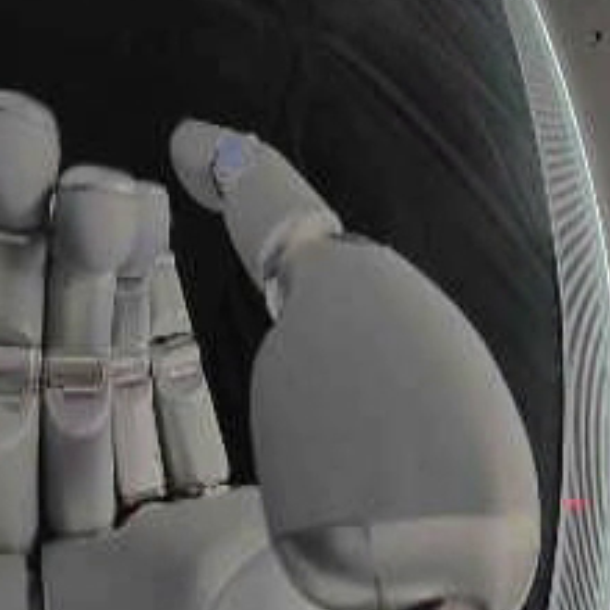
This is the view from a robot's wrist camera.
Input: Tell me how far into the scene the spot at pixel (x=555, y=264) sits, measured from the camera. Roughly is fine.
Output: Somewhere near 1.69 m.
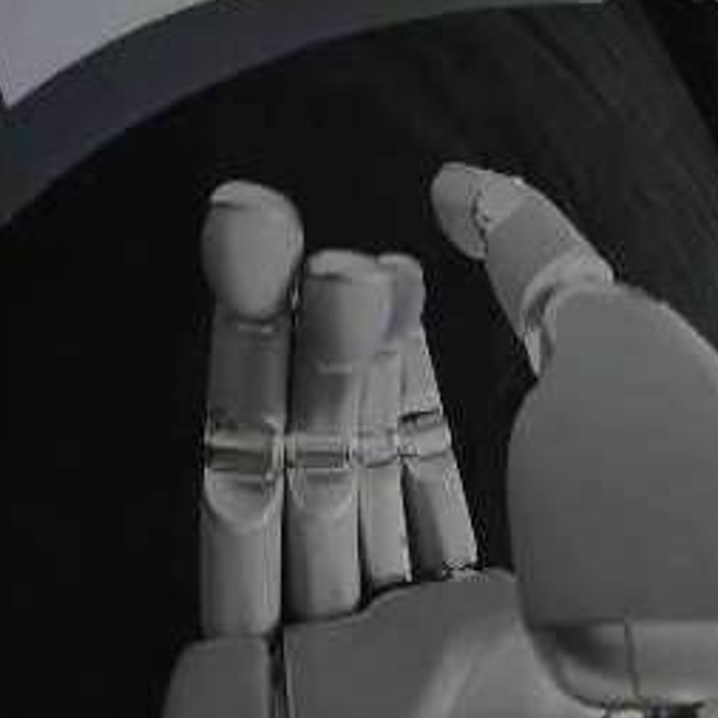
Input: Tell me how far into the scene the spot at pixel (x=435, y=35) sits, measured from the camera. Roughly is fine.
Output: Somewhere near 0.93 m.
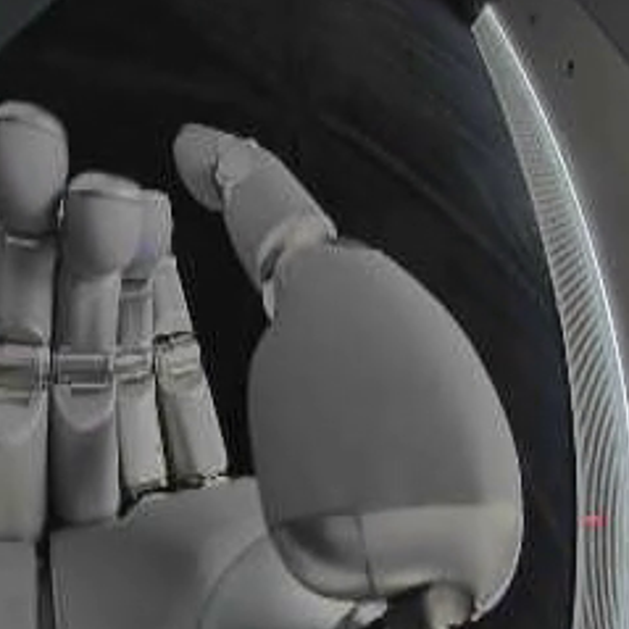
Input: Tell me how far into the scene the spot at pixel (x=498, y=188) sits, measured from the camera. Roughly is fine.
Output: Somewhere near 1.70 m.
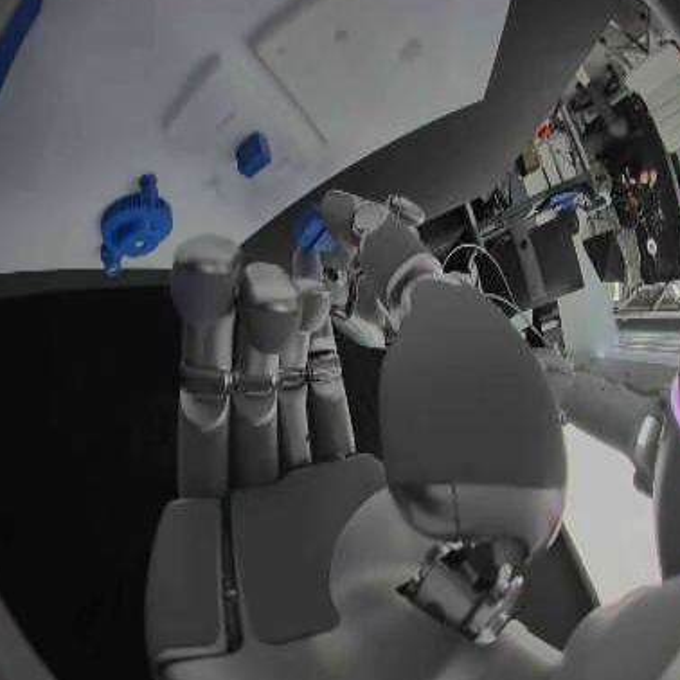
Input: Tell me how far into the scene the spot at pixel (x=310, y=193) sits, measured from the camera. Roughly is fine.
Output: Somewhere near 0.25 m.
